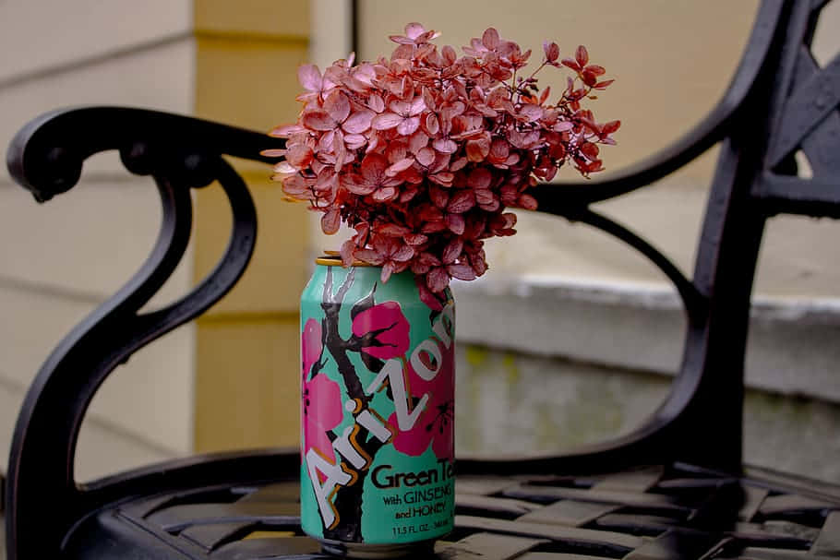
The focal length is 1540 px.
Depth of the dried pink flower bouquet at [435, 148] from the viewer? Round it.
Estimated at 63 cm.
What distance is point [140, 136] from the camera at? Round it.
I'd estimate 76 cm.
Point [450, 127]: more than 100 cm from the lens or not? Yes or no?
No.
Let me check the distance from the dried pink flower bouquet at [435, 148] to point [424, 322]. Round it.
It's about 8 cm.
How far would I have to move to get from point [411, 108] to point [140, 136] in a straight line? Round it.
Roughly 18 cm.
